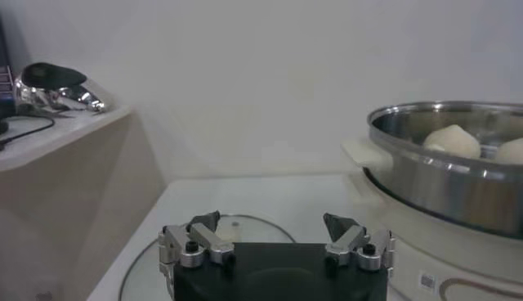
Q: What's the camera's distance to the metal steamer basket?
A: 0.248 m
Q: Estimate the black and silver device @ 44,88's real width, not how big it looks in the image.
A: 0.105 m
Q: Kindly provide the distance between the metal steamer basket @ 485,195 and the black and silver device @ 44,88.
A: 0.783 m
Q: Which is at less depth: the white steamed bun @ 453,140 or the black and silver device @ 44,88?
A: the white steamed bun
